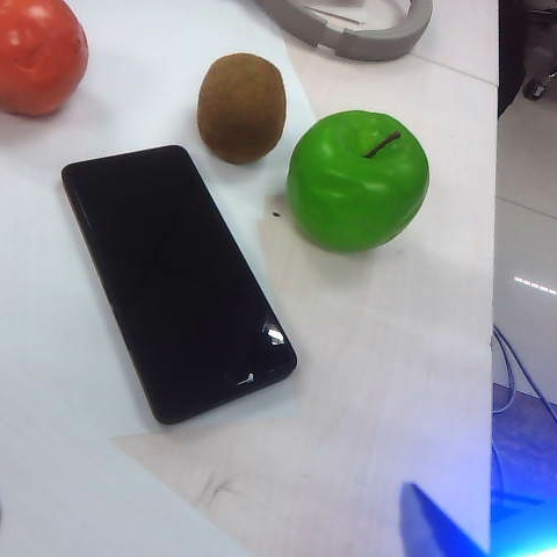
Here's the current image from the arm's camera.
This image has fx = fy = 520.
On the image's horizontal axis, does the kiwi fall left or right of the fruit @ column 359, row 171? Left.
For the gripper to back away from the kiwi, is the correct image-space direction up or down? Down.
